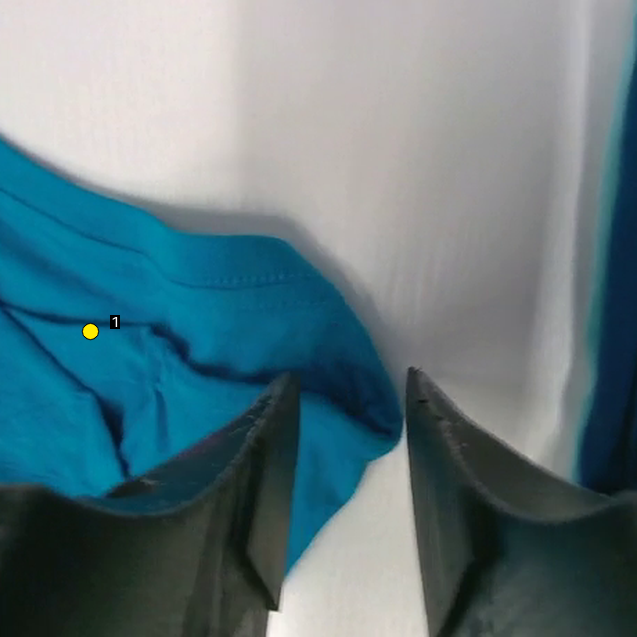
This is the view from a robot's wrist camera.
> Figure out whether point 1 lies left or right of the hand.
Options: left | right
left
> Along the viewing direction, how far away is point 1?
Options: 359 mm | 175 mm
175 mm
